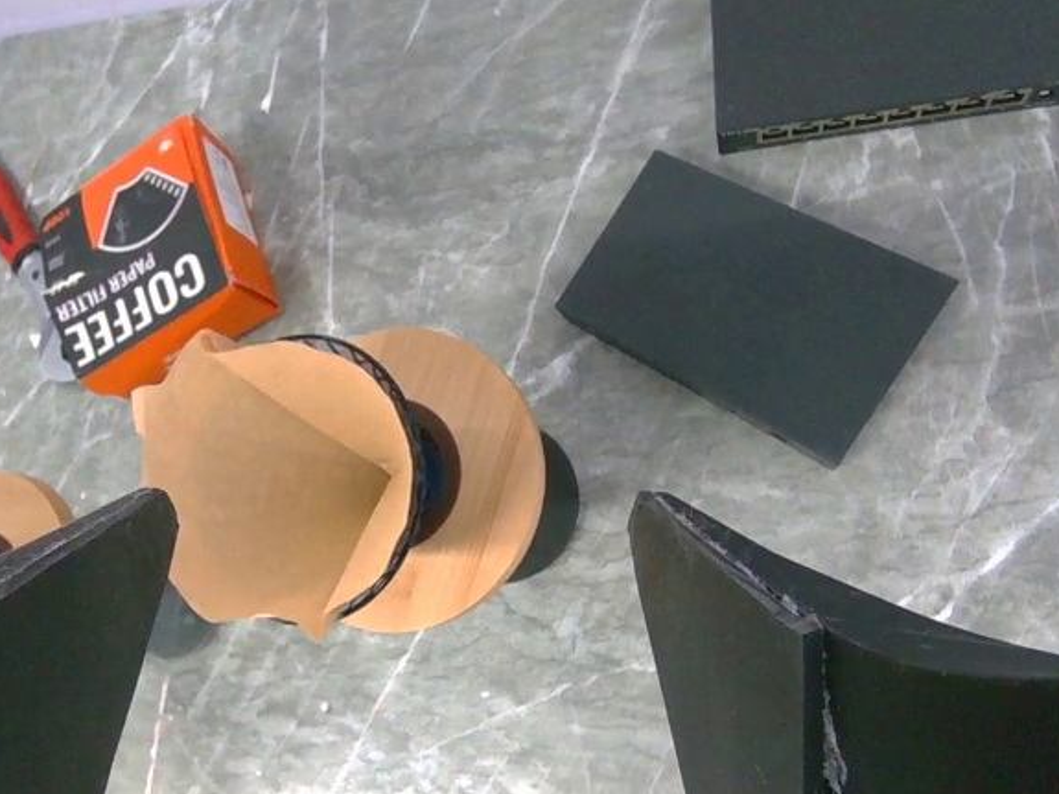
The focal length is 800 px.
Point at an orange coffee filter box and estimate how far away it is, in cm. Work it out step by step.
Pixel: (155, 258)
Edge pixels: (51, 316), (247, 206)
Apparent span = √((247 − 51)² + (316 − 206)²) = 225 px
Physical span ≈ 14.8 cm
Depth = focal length × physical span ÷ apparent span = 800 × 14.8 ÷ 225 = 52.6 cm
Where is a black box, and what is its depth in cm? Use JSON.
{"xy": [859, 50], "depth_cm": 39.2}
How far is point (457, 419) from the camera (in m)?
0.31
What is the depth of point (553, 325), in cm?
45.3
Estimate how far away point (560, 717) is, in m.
0.41
